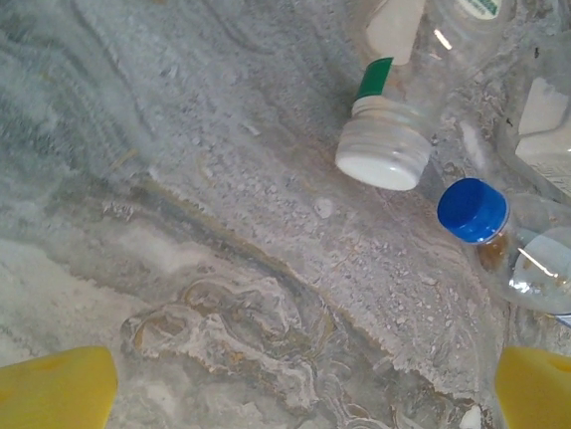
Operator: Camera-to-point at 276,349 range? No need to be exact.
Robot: 19cm
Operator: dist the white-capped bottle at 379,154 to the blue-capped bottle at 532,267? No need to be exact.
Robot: 13cm
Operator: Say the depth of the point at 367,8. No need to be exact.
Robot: 21cm
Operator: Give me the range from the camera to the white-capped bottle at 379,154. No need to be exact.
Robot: 16cm
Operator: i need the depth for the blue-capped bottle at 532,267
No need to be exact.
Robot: 21cm
